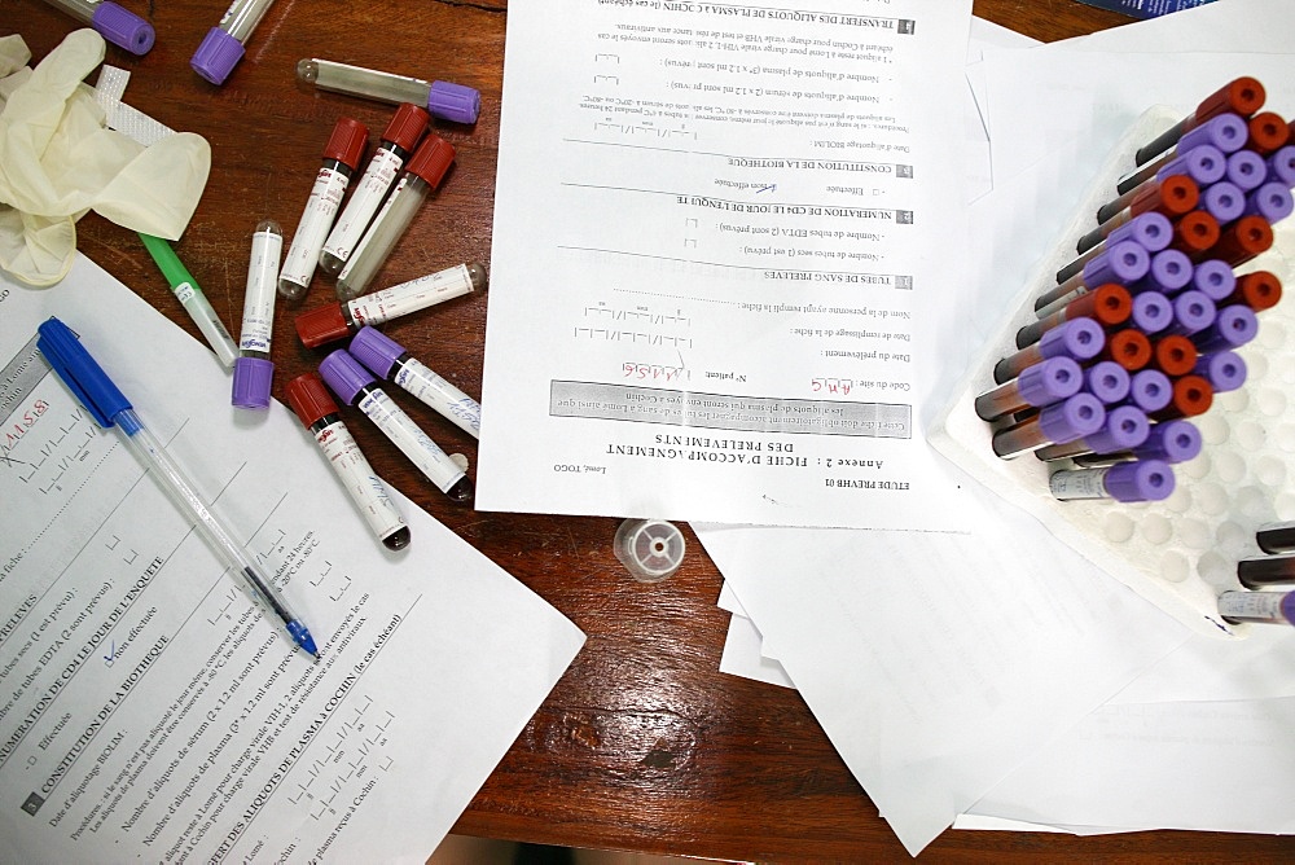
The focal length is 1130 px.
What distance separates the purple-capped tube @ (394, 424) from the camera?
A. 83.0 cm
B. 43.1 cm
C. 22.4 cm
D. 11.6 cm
B. 43.1 cm
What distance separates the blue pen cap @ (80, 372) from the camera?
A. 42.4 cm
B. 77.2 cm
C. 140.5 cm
A. 42.4 cm
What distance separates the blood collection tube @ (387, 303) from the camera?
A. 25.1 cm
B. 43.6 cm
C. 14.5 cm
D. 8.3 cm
B. 43.6 cm
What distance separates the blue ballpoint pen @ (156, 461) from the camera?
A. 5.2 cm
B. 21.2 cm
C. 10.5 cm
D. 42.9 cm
D. 42.9 cm
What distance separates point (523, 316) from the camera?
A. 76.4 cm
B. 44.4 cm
B. 44.4 cm
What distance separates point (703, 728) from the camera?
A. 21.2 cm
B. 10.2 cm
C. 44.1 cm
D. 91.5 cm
C. 44.1 cm
